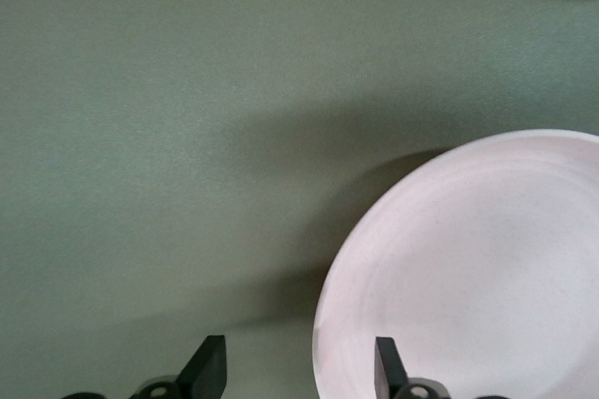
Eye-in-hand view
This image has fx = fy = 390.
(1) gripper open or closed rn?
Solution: Open
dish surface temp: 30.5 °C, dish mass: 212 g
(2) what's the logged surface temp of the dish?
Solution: 30.5 °C
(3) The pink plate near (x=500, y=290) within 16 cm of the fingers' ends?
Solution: Yep.
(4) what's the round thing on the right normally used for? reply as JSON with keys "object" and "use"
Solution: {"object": "plate or shallow bowl", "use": "holding or serving food"}
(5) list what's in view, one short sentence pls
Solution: A pale pinkish-white round dish on a grey-green surface, with two black gripper fingers at the bottom edge.
